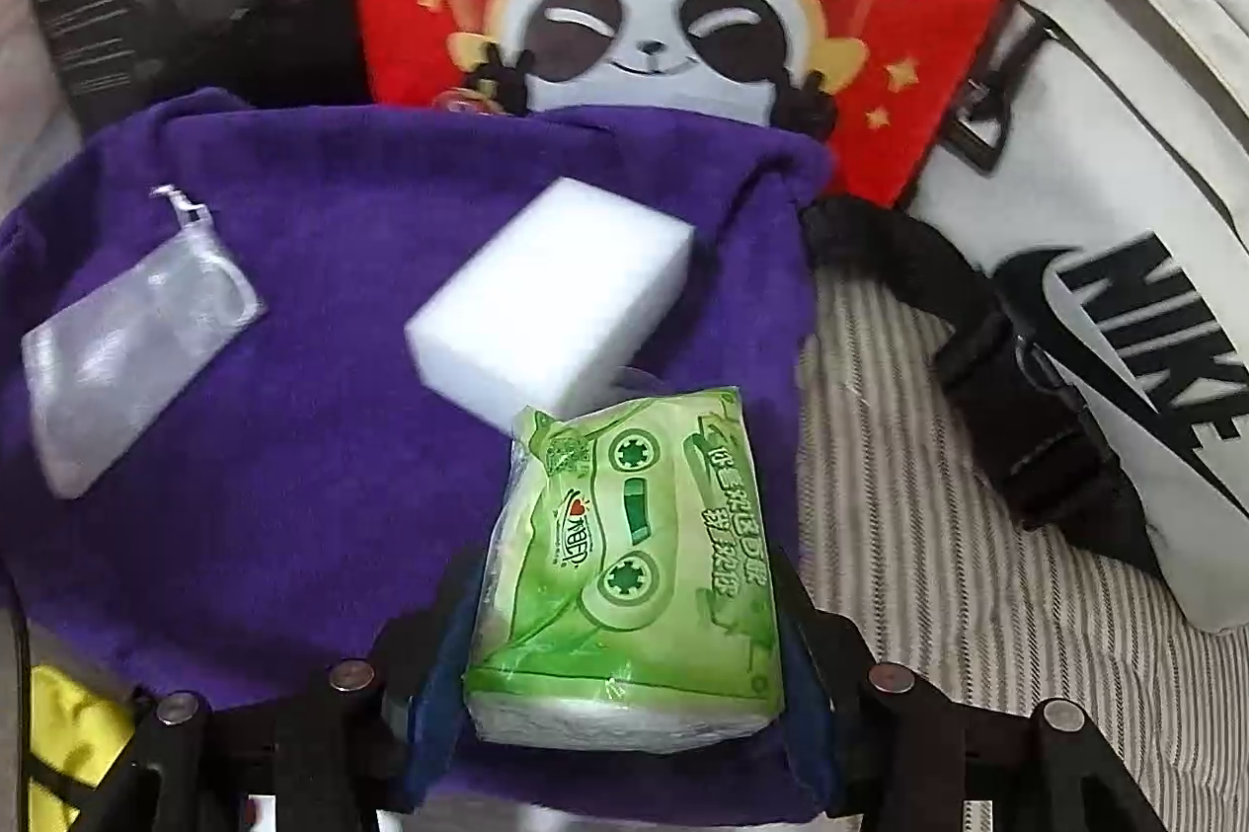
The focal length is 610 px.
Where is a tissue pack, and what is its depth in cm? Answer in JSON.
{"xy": [628, 590], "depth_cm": 9.7}
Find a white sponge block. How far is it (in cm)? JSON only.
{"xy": [546, 315], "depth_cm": 16.4}
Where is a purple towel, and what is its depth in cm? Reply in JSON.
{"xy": [299, 501], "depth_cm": 16.1}
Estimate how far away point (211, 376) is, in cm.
17.7
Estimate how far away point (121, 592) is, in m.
0.135
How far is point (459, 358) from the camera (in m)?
0.157
